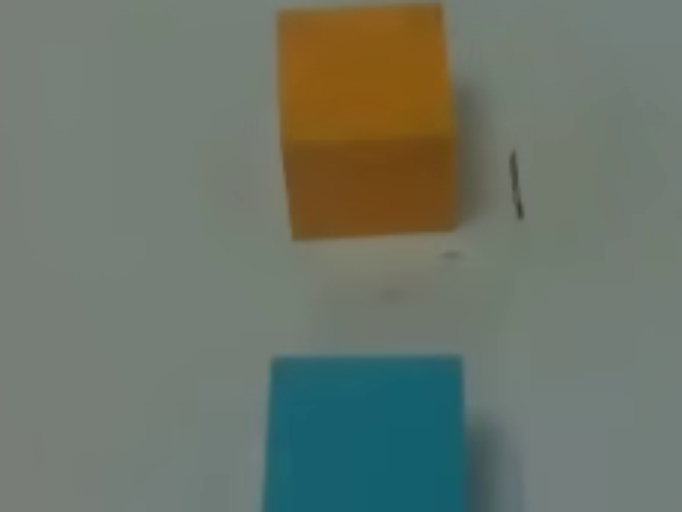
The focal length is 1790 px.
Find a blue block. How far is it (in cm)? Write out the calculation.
Position in the image: (364, 427)
Edges: (266, 486), (466, 486)
Span in pixels = 466 − 266 = 200 px
True span ≈ 4.0 cm
Distance = focal length × true span ÷ span in pixels = 1790 × 4.0 ÷ 200 = 35.8 cm
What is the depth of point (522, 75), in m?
0.460
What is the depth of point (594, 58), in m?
0.463
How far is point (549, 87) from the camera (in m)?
0.458
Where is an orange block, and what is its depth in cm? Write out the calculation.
Position in the image: (370, 141)
Edges: (361, 6), (374, 232)
Span in pixels = √((374 − 361)² + (232 − 6)²) = 226 px
True span ≈ 5.4 cm
Distance = focal length × true span ÷ span in pixels = 1790 × 5.4 ÷ 226 = 42.8 cm
